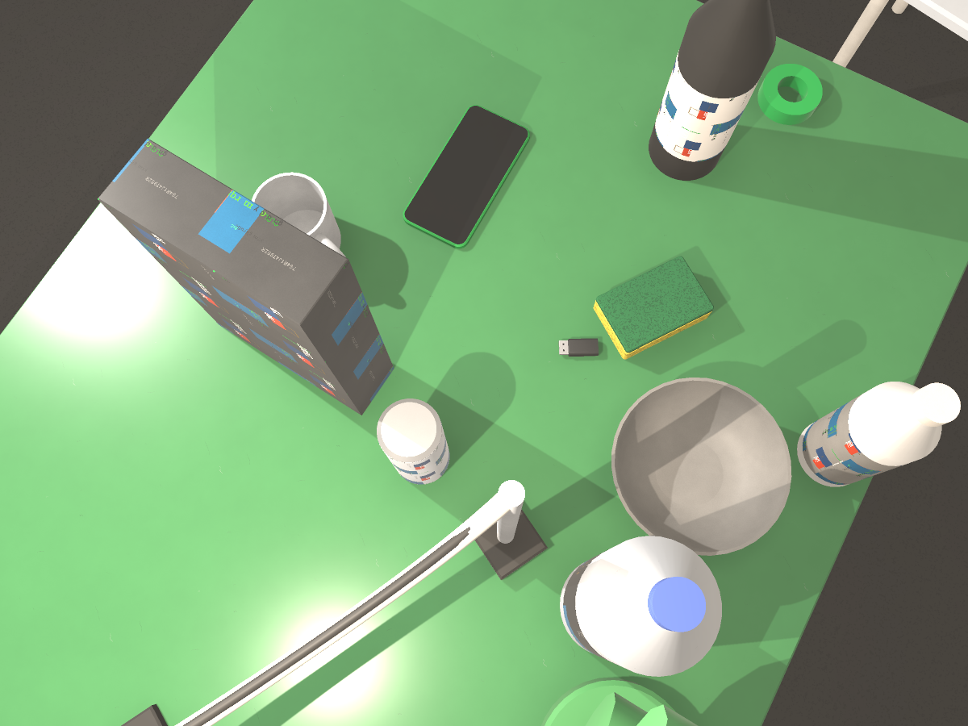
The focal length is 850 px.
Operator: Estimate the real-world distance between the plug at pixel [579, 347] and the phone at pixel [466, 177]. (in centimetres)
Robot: 21.7
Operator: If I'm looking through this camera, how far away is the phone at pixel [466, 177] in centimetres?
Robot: 89.0
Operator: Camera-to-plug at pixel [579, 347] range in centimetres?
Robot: 83.7
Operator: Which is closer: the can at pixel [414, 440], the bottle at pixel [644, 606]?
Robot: bottle
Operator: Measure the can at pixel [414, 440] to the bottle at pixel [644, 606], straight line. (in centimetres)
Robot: 25.1
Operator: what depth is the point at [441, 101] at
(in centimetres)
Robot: 92.5
